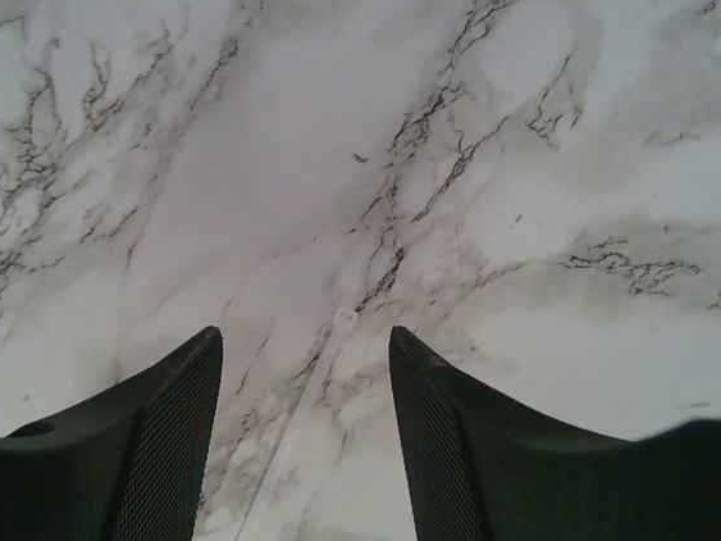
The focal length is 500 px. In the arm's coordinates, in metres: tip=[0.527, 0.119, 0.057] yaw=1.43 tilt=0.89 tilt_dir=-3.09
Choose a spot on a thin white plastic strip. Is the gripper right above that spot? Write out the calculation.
Thin white plastic strip: pixel (343, 319)
Going straight down, the gripper lands at: (324, 325)
Gap right in the picture ≈ 0.008 m
Gap up in the picture ≈ 0.002 m
Picture right, in the arm's axes = (cos(yaw), sin(yaw)) = (cos(1.43), sin(1.43)) = (0.140, 0.990)
Picture up, in the arm's axes = (-sin(yaw), cos(yaw)) = (-0.990, 0.140)
Move = gap right · picture right + gap up · picture up = 0.008 · (0.140, 0.990) + 0.002 · (-0.990, 0.140) = (-0.001, 0.008) m
Target = tip + move = (0.527, 0.119) + (-0.001, 0.008) = (0.526, 0.127) m
Length of the move = √((-0.001)² + 0.008²) = 0.008 m
Lined up (within 0.02 m)? 0.008 < 0.02, so yes
